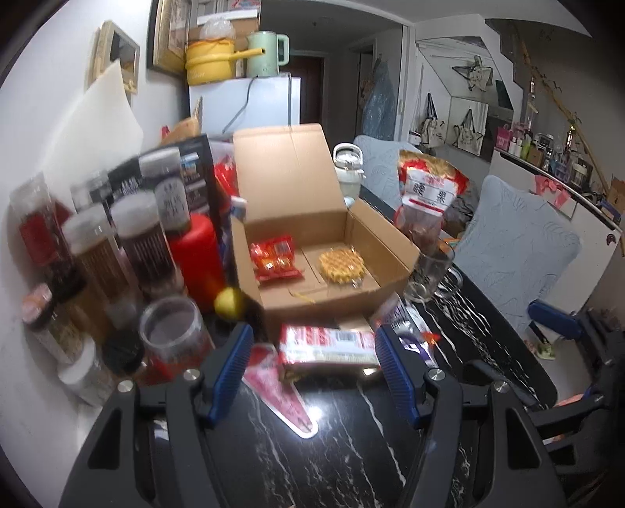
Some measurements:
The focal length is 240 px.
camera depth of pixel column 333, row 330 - 31.3 cm
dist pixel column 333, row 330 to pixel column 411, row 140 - 210.8 cm
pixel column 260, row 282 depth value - 44.8 cm
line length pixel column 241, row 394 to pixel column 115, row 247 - 24.4 cm
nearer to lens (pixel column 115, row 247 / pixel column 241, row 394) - pixel column 115, row 247
